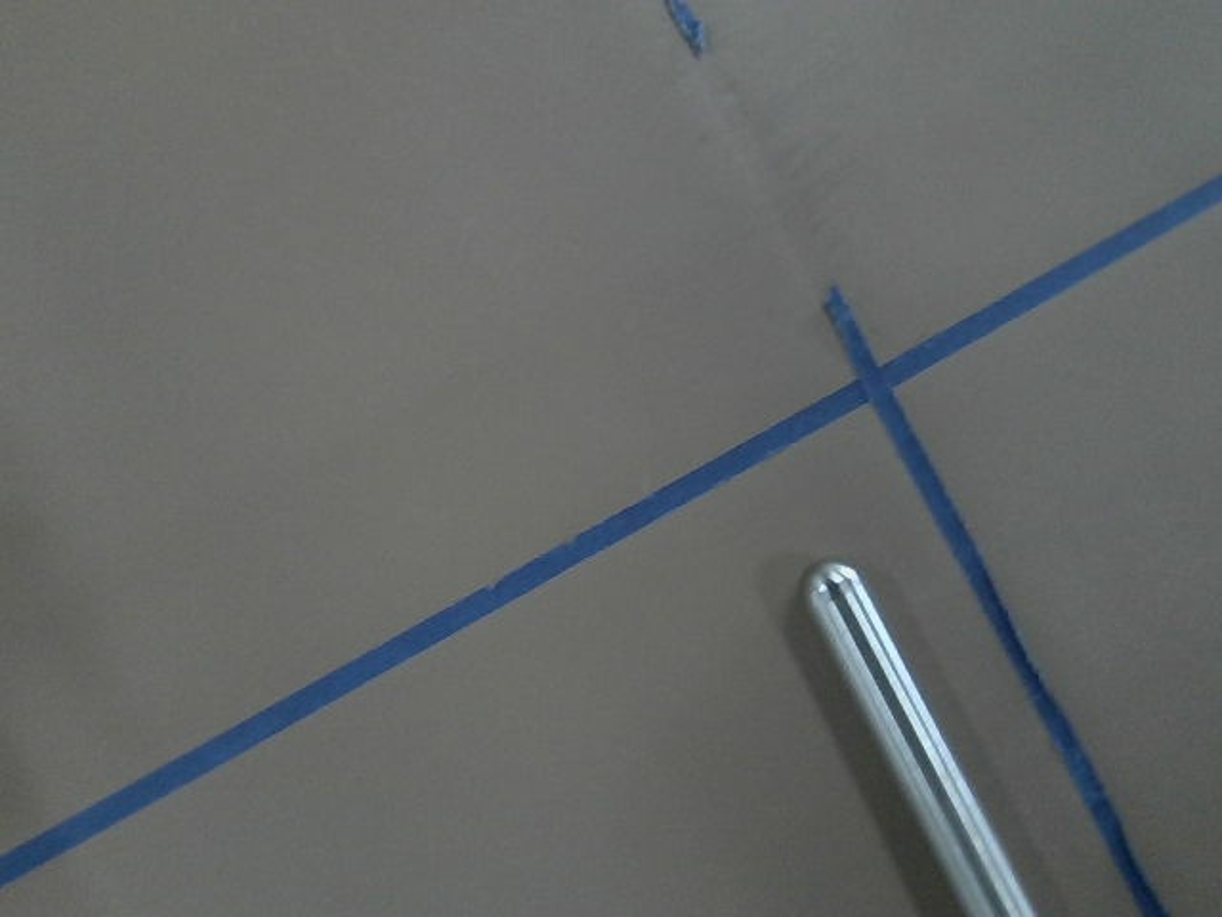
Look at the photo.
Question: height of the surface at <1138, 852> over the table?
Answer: 0.0 cm

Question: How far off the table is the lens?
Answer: 33.8 cm

